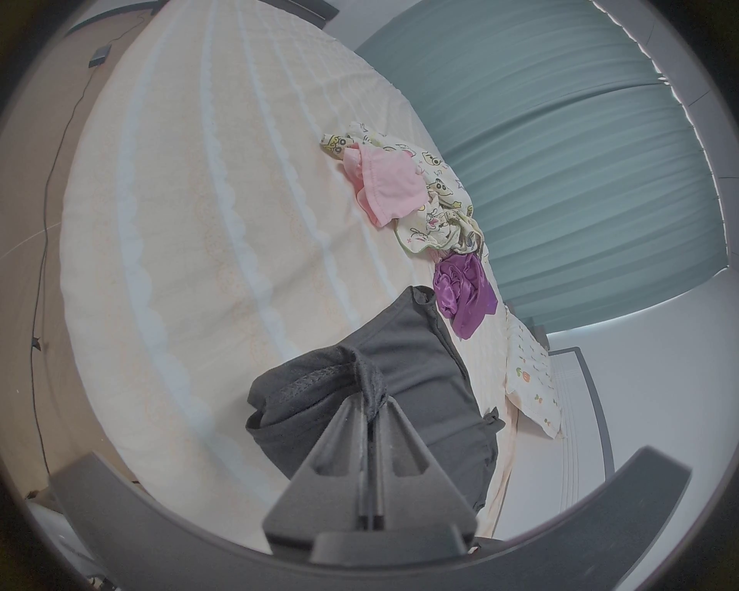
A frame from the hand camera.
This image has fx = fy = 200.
[request] What's the camera's distance to the spot at (x=490, y=205) in mm?
[reply] Its depth is about 1248 mm.
[request] From where the camera sits, does the spot at (x=443, y=446) lie nearer than the spot at (x=468, y=183)? Answer yes or no.
[reply] yes
[request] Depth of the spot at (x=412, y=328) from the viewer in mm?
[reply] Its depth is about 261 mm.
[request] How far apart, point to point, are the spot at (x=443, y=446) and the spot at (x=218, y=345) in mm?
[reply] My estimate is 325 mm.
[request] Estimate depth: the spot at (x=218, y=345). In mm, please.
[reply] It's roughly 108 mm from the lens.
